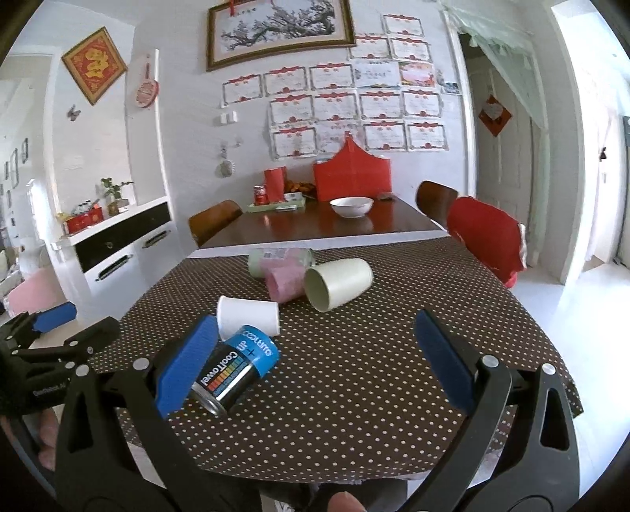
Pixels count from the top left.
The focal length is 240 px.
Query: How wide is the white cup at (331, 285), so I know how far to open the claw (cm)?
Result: 7.2
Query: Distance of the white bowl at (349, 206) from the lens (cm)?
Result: 89.7
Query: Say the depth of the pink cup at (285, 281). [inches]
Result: 16.5
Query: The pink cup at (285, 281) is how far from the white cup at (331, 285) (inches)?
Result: 3.6
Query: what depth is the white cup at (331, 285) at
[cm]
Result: 37.0
